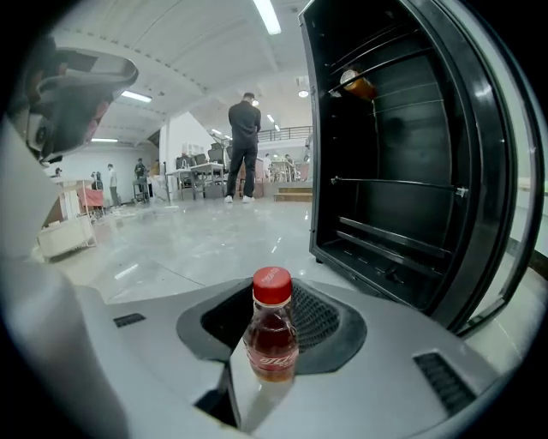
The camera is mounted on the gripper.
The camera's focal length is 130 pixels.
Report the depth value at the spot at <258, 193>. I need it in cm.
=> 261
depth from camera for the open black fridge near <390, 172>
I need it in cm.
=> 39
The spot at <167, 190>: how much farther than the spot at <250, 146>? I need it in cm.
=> 157
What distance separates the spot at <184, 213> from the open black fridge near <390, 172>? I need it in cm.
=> 170
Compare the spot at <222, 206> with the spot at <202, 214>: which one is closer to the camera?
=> spot at <202, 214>
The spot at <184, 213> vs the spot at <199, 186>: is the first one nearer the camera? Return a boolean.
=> True
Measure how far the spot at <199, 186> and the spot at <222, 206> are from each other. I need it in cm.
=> 230
